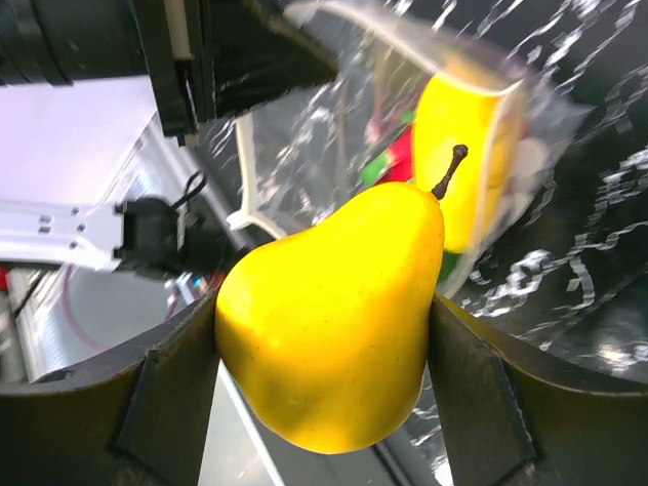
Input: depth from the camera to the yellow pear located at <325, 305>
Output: 11.3 cm.
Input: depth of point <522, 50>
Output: 36.9 cm.
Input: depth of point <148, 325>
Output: 61.7 cm.
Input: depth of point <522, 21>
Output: 37.2 cm.
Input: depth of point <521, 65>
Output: 36.7 cm.
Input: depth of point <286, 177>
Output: 50.8 cm.
